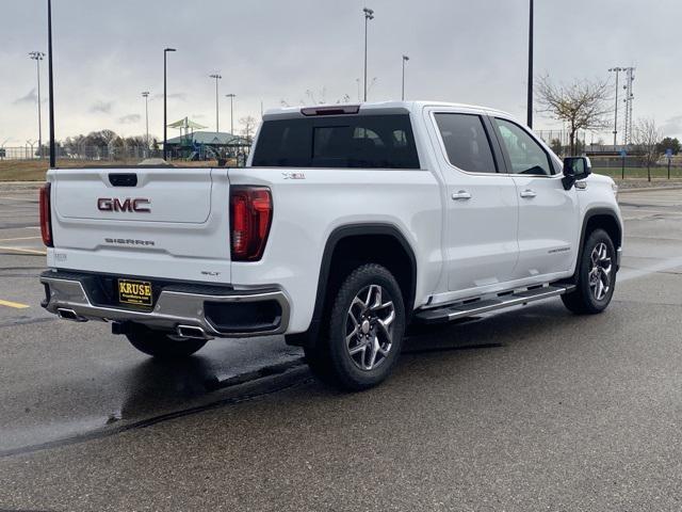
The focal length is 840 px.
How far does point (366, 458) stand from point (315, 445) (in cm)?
33

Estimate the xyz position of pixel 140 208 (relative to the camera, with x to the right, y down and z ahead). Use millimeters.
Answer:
(-1213, -286, 5098)

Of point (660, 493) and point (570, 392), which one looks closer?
point (660, 493)

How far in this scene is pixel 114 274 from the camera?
208 inches

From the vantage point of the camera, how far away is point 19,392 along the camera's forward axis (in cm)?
559

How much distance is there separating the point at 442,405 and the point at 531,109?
25910 millimetres

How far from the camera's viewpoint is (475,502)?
12.5 ft

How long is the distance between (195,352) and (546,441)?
3109 mm

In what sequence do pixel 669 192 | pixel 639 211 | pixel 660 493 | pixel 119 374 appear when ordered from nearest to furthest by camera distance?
pixel 660 493 < pixel 119 374 < pixel 639 211 < pixel 669 192

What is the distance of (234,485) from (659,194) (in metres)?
35.7

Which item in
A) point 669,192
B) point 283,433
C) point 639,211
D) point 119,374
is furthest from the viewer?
point 669,192

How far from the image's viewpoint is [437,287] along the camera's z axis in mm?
6184

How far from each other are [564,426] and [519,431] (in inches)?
11.7

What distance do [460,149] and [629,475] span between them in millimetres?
3104

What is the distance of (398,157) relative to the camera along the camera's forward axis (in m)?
6.36

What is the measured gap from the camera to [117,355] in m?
6.61

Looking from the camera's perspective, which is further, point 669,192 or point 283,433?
point 669,192

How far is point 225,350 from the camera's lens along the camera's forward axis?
6840 mm

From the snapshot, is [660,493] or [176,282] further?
[176,282]

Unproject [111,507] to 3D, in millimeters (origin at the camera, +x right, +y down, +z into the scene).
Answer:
(-1022, 1117, 3758)

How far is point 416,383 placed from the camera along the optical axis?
5.84 m

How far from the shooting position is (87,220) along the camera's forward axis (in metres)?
5.42

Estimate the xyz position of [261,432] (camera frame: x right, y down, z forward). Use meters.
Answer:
(-0.45, 1.00, 4.78)
